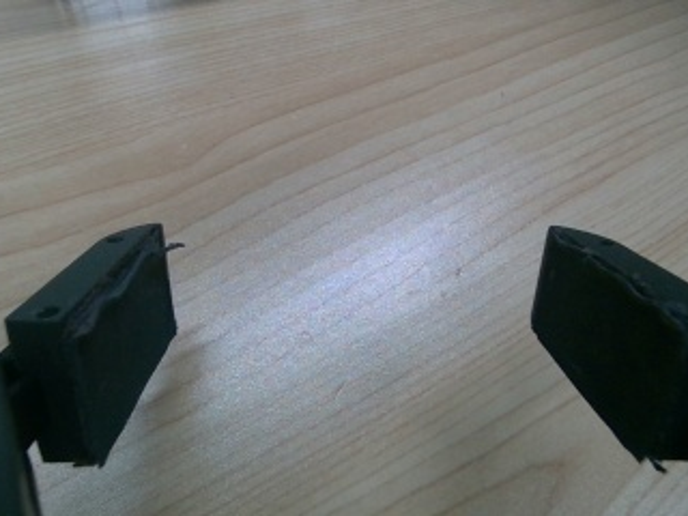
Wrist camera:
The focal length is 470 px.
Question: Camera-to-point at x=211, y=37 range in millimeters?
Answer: Roughly 172 millimeters.

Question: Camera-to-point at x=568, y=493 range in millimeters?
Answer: Roughly 114 millimeters.

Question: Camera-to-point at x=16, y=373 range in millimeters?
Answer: Roughly 64 millimeters.

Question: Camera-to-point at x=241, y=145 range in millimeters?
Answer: Roughly 150 millimeters.

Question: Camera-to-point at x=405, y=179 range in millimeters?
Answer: Roughly 154 millimeters.

